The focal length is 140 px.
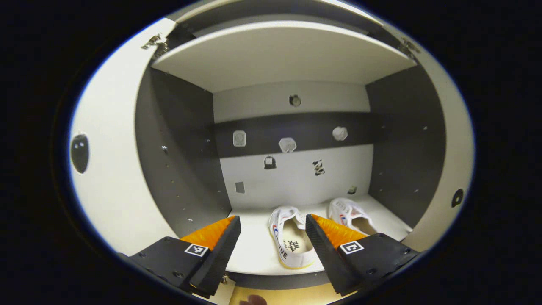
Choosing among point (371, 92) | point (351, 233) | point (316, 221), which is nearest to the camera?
point (351, 233)

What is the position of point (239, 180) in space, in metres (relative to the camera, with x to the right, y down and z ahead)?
(-0.096, 0.096, 0.400)

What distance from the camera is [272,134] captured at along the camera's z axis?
372mm

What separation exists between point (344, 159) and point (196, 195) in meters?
0.423

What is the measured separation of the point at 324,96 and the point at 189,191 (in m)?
0.442

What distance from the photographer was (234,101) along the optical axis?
354mm

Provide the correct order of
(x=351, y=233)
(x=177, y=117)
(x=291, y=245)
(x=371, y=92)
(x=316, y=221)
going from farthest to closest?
(x=371, y=92) > (x=291, y=245) > (x=177, y=117) > (x=316, y=221) > (x=351, y=233)

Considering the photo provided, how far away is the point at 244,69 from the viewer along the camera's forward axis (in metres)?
0.236

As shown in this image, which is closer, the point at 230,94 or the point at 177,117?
the point at 177,117

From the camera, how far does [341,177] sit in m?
0.394

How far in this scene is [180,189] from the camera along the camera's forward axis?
197 mm

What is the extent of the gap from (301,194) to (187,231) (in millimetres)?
345

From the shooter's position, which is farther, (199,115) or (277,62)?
(199,115)

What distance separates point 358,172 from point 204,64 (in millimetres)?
536

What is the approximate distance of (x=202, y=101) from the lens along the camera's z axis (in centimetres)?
29.3

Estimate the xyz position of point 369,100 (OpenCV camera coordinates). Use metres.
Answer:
(0.324, -0.196, 0.324)

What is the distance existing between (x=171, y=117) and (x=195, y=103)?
0.322 feet

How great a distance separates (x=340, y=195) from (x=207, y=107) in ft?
1.740

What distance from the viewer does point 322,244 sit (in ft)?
0.258

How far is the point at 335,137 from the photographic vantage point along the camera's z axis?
369 mm

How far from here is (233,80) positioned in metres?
0.281

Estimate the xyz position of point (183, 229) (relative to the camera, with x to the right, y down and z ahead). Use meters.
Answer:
(-0.156, 0.156, 0.167)

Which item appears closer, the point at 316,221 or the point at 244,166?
the point at 316,221
